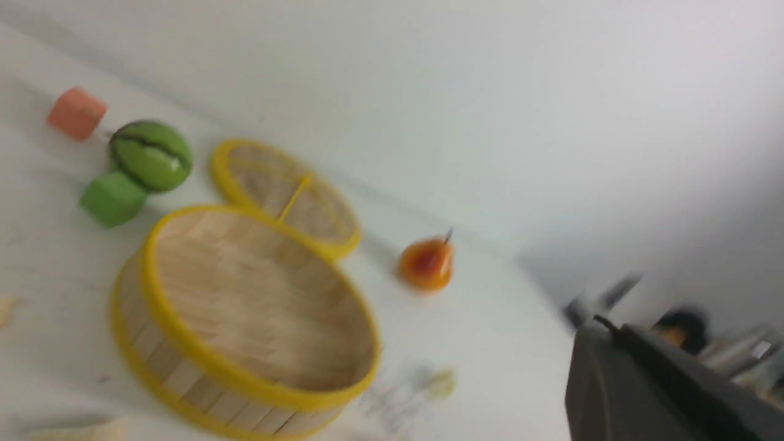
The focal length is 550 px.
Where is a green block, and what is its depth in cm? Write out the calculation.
Location: (113, 199)
Endpoints: (96, 219), (130, 178)
Size in pixels = sqrt((130 - 96)^2 + (219 - 178)^2) = 53 px
Real size ≈ 4.6 cm
Depth = focal length * real size / size in pixels = 550 * 4.6 / 53 = 47.7 cm
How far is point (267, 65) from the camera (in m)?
0.771
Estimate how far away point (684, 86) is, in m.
1.053
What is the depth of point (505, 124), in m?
0.973
